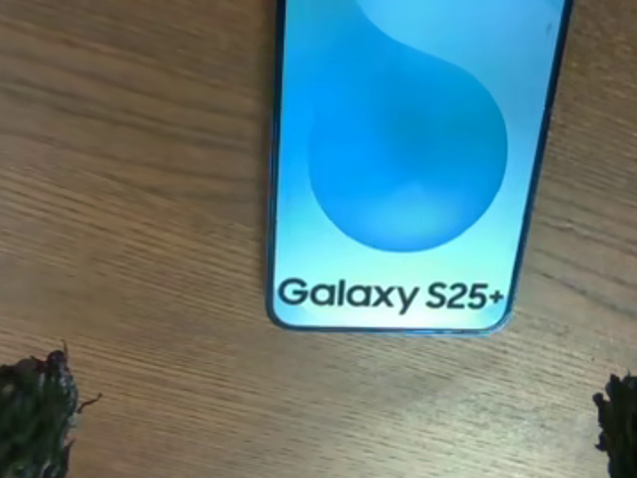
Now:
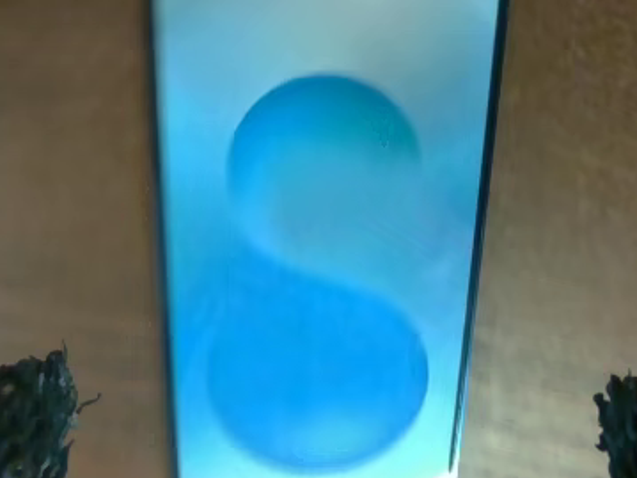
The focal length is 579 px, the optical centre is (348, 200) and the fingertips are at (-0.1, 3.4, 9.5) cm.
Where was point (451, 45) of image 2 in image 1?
out of view
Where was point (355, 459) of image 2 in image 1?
[433, 245]
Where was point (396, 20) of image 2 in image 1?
out of view
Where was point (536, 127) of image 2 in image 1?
out of view
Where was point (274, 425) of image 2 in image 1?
[362, 206]
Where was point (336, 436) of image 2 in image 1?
[416, 220]
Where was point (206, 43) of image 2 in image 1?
out of view
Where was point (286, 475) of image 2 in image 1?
[369, 257]
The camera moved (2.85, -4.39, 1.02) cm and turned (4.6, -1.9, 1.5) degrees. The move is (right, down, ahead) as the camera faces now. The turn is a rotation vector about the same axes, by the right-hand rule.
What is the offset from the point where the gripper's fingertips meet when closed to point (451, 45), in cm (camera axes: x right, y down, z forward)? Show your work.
In image 1: out of view, so can't triangulate
Depth by eye: about 12.8 cm
Right of the camera = (x - centre x) * depth / focal length = (451 - 348) * 12.8 / 579 = 2.3 cm
Down from the camera = (y - centre y) * depth / focal length = (45 - 200) * 12.8 / 579 = -3.4 cm
Offset = (right, down, depth) - fingertips = (2.3, -3.4, 12.8) - (-0.1, 3.4, 9.5) = (2.4, -6.8, 3.3) cm
Between the fingers? no
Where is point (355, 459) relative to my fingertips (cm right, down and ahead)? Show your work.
In image 1: (433, 245)
Lens distortion: small
Corrected for the turn = (433, 245) rotated by (-4.6, 1.9, -1.5) degrees = (455, 290)
Disparity in y = 290 - 459 = -169 px
Pixels from centre = 290 - 200 = 90 px
Depth = (focal length * move down - pixels from centre * move ahead) / disparity = (579 * (-4.39) - 90 * 1.02) / (-169) = (-2541.81 - 91.8) / (-169) = -2633.61 / (-169) = 15.6 cm
Right of the camera = (x - centre x) * depth / focal length = (355 - 348) * 15.6 / 579 = 0.2 cm
Down from the camera = (y - centre y) * depth / focal length = (459 - 200) * 15.6 / 579 = 7.0 cm
Offset = (right, down, depth) - fingertips = (0.2, 7.0, 15.6) - (-0.1, 3.4, 9.5) = (0.3, 3.6, 6.1) cm
Between the fingers? no
